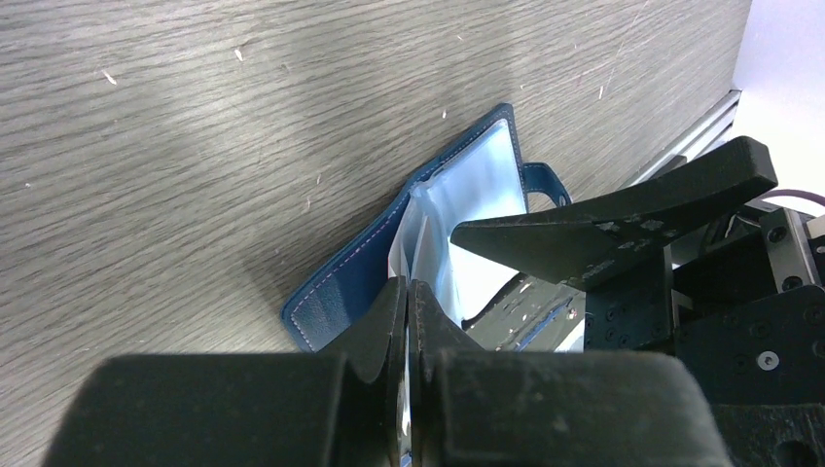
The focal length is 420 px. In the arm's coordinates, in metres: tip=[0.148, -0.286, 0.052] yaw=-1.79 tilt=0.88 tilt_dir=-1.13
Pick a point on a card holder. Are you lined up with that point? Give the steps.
Card holder: at (328, 304)
Going straight down, the gripper lands at: (344, 256)
Error right in the picture ≈ -0.009 m
Error up in the picture ≈ -0.018 m
Picture right, in the arm's axes = (cos(yaw), sin(yaw)) = (cos(-1.79), sin(-1.79)) = (-0.217, -0.976)
Picture up, in the arm's axes = (-sin(yaw), cos(yaw)) = (0.976, -0.217)
Move = error right × picture right + error up × picture up = -0.009 × (-0.217, -0.976) + (-0.018) × (0.976, -0.217) = (-0.016, 0.013) m
Goal = tip + move = (0.148, -0.286) + (-0.016, 0.013) = (0.132, -0.273) m
Length of the move = √((-0.016)² + 0.013²) = 0.021 m
Lined up (within 0.02 m)? 0.021 ≥ 0.02, so no
